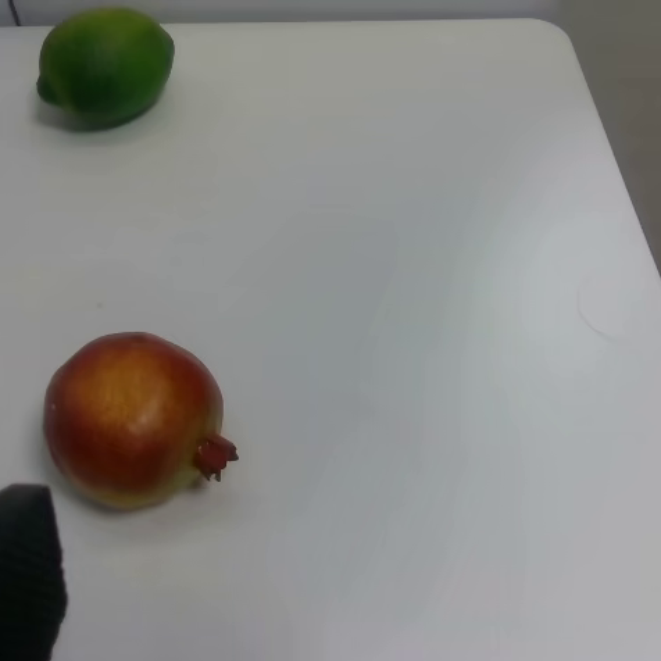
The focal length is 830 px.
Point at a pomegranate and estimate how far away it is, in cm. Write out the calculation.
Location: (132, 406)
Edges: (107, 337), (161, 500)
Size in the image = √((161 − 107)² + (500 − 337)²) = 172 px
Actual size ≈ 7.4 cm
Distance = focal length × actual size ÷ size in the image = 830 × 7.4 ÷ 172 = 35.7 cm
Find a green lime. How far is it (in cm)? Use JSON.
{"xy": [107, 59], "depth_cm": 50.2}
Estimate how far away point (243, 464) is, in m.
0.393
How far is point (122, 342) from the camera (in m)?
0.360
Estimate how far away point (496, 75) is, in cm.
58.6
